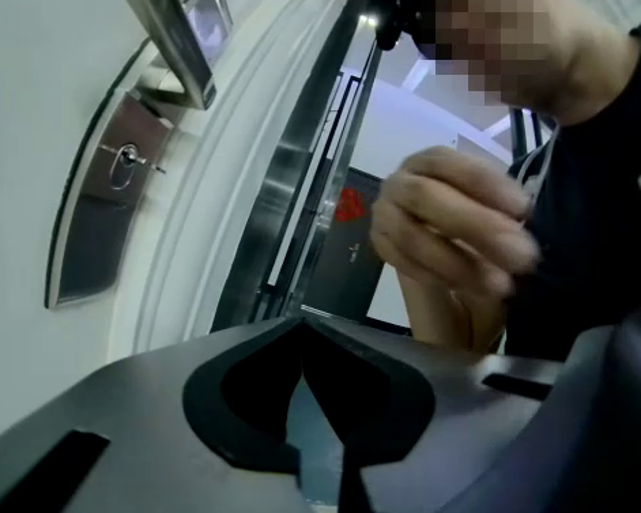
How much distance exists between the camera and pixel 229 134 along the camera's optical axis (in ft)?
0.67

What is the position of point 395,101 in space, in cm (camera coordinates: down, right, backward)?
(-274.1, 145.4, -302.0)

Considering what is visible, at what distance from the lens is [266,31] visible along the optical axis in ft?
0.56

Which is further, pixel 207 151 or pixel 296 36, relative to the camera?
pixel 296 36

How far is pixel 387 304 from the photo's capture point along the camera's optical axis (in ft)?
11.30

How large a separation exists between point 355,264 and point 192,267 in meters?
3.14

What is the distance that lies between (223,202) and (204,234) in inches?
1.99

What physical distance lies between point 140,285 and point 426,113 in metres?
4.53

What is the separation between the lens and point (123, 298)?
15.1 centimetres

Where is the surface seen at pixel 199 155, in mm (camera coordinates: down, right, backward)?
(-103, -126, -175)

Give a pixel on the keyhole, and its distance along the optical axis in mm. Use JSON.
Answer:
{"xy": [125, 161], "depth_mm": 102}

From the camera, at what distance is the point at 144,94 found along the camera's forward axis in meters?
0.09

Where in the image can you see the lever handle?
(159,10)

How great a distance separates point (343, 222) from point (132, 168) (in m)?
3.18

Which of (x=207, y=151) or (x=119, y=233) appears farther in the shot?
(x=207, y=151)

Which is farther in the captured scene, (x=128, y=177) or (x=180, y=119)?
(x=180, y=119)

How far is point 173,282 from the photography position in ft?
0.67

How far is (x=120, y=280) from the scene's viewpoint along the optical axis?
14.5 cm

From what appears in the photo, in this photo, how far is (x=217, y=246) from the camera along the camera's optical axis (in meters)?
0.26
